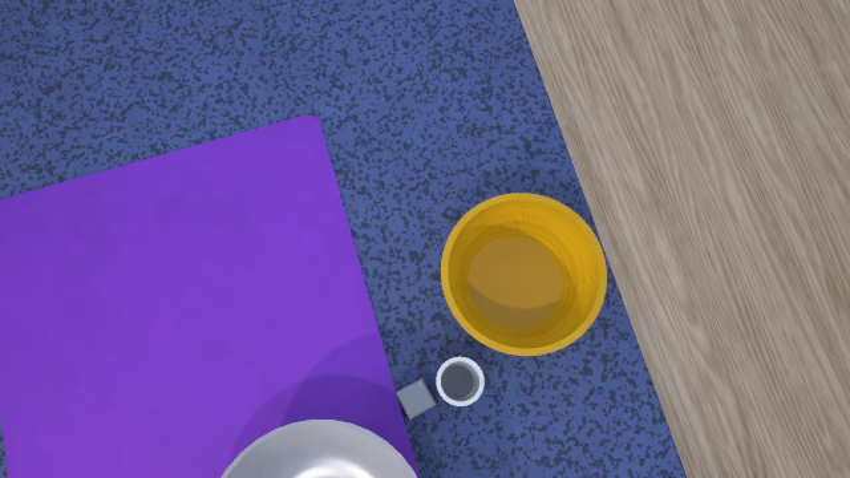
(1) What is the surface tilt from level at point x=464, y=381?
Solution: 1°
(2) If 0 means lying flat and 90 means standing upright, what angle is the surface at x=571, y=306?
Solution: 67°
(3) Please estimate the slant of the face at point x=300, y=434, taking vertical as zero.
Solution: 31°
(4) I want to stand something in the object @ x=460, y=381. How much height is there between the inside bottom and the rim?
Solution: 0.043 meters
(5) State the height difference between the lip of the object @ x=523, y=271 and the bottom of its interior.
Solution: 0.042 meters
